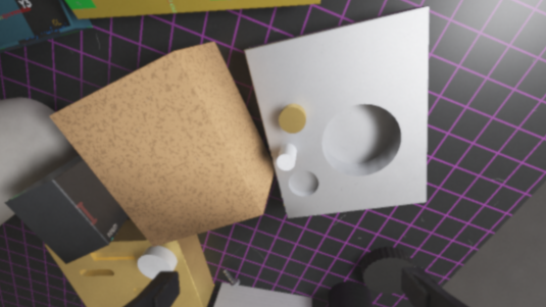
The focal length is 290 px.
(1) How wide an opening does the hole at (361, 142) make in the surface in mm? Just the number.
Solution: 49
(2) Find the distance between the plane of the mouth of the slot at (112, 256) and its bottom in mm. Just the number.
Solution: 3
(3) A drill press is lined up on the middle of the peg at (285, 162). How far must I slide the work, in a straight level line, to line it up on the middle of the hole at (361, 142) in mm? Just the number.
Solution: 47
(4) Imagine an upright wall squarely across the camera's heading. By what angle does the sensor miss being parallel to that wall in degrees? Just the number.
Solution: 65
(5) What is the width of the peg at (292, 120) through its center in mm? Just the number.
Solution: 16
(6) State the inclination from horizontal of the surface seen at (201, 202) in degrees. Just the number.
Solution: 0
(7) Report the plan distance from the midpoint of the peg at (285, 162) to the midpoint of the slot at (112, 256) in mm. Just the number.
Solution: 179
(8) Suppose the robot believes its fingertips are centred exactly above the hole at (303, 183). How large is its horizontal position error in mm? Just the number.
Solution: 11
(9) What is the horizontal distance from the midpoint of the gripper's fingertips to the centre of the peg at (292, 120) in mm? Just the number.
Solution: 58
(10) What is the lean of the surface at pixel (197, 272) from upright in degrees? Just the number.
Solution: 0
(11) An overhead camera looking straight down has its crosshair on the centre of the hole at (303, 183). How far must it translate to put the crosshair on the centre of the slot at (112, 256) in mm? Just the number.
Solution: 177
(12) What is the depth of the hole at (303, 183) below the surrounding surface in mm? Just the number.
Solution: 5
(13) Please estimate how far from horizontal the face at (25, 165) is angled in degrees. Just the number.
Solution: 85
